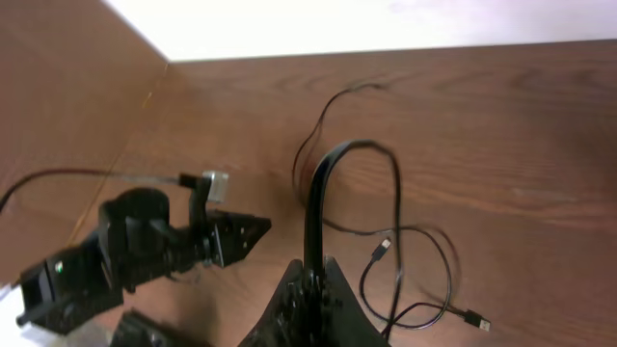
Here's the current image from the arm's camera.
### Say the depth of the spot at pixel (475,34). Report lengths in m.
0.625 metres

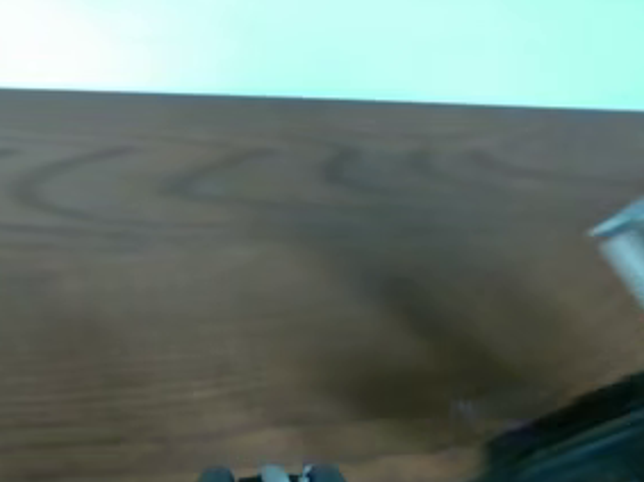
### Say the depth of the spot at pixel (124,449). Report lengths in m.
0.402 metres

